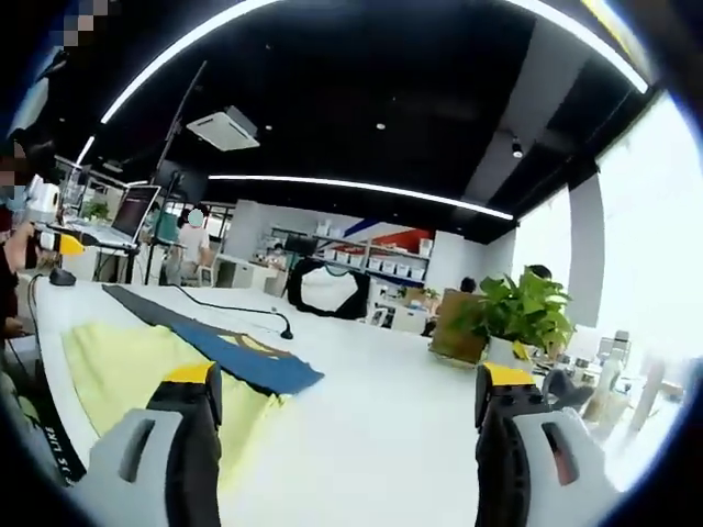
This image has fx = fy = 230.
The spot at pixel (426, 149) and the spot at pixel (301, 453) differ in depth, and the closer of them is the spot at pixel (301, 453).
The spot at pixel (449, 115) and the spot at pixel (517, 324) differ in depth, and the closer of them is the spot at pixel (517, 324).
The spot at pixel (502, 340) and the spot at pixel (393, 456) differ in depth, and the closer of them is the spot at pixel (393, 456).
Measured from the camera, the spot at pixel (226, 149) is 316 centimetres away.
A straight line from the spot at pixel (301, 453) to the spot at pixel (226, 149) would be 415 centimetres long.
From the spot at pixel (426, 149) to the spot at pixel (393, 456) it is 338 centimetres.
Going straight from the spot at pixel (502, 340) to the spot at pixel (517, 324) covers 8 centimetres.
